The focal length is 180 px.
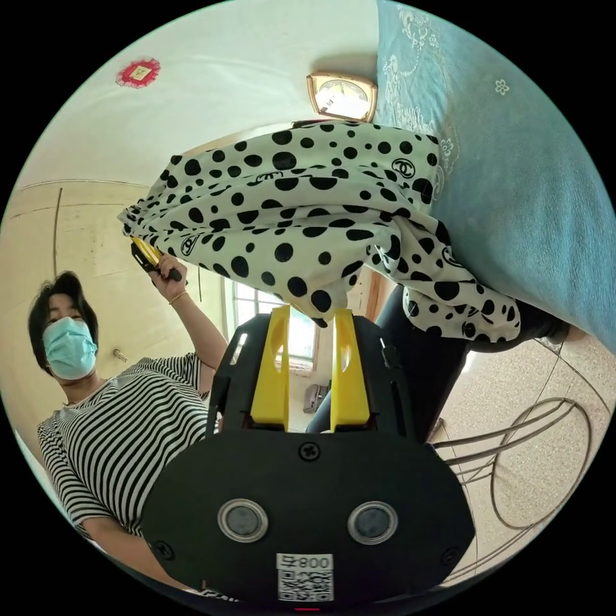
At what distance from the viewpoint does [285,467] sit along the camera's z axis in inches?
1.56

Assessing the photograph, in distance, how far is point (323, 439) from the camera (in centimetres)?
4.7
